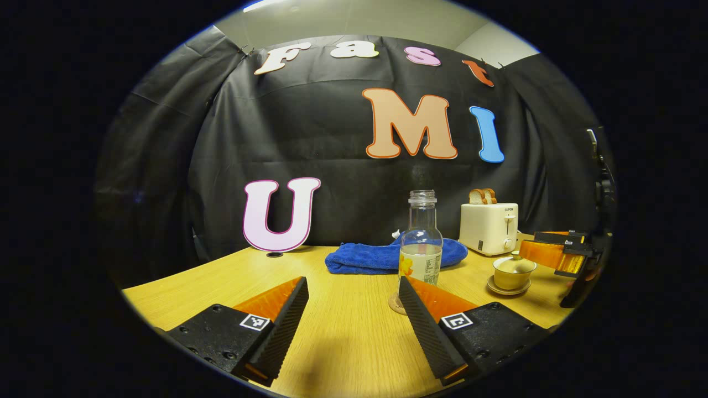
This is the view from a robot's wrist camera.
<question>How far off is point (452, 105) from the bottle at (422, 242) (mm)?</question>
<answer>~704 millimetres</answer>
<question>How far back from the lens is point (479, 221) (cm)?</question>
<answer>~41 centimetres</answer>
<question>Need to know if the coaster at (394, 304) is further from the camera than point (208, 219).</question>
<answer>No</answer>
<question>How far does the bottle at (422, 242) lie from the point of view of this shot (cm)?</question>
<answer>~21 centimetres</answer>
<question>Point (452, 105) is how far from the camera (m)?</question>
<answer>~0.56 metres</answer>
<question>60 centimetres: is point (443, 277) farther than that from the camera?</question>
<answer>No</answer>
